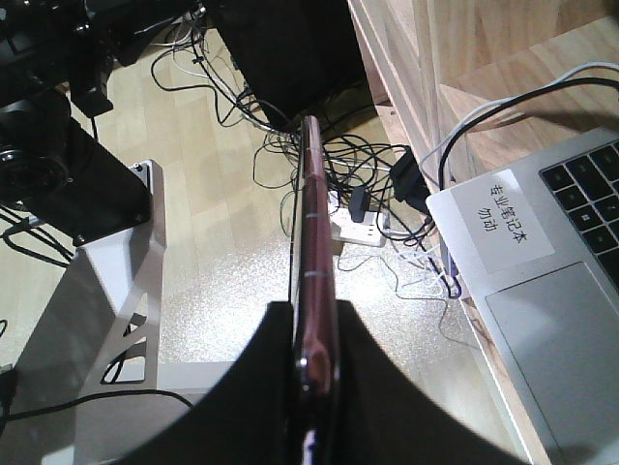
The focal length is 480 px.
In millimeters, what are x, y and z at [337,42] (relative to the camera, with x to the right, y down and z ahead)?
(76, -520, 1403)

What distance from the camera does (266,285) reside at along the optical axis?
1231 millimetres

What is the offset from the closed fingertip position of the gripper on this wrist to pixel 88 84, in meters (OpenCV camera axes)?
(-0.148, -0.120, 0.200)

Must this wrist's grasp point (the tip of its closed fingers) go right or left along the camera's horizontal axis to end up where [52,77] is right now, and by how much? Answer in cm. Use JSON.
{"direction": "left", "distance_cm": 18.0}

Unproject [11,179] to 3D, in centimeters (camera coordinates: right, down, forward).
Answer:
(-23.0, -3.1, 37.0)

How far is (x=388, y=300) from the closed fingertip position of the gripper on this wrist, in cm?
104.1

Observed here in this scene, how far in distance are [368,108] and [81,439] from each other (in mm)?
1269

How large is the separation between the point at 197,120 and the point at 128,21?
4.576 ft

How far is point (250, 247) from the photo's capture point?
4.263 ft

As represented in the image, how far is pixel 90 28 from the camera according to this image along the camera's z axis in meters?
0.329

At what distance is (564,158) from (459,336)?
74.8 cm

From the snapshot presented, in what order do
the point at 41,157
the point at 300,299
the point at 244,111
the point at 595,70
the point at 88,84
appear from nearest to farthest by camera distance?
the point at 300,299 → the point at 88,84 → the point at 41,157 → the point at 595,70 → the point at 244,111

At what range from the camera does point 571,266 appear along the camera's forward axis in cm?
35.2

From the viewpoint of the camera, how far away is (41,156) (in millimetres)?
368

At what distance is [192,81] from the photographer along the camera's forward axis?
1837 millimetres

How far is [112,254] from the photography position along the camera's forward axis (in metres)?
0.457

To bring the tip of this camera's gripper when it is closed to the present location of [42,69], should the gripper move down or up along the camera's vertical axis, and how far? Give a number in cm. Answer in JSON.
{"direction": "up", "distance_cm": 13.3}

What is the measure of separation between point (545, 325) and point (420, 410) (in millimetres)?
309

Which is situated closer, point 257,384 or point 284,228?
point 257,384

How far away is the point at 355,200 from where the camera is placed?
4.284ft

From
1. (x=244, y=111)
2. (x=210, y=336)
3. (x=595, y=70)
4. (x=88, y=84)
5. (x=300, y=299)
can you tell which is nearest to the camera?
(x=300, y=299)

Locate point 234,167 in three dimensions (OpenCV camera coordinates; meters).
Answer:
(-0.243, -0.168, 1.522)

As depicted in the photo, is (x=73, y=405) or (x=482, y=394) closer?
(x=73, y=405)

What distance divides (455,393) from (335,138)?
81.8 centimetres

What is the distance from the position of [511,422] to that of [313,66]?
3.484ft

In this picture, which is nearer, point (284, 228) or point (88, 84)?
point (88, 84)

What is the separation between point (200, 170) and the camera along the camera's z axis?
5.075ft
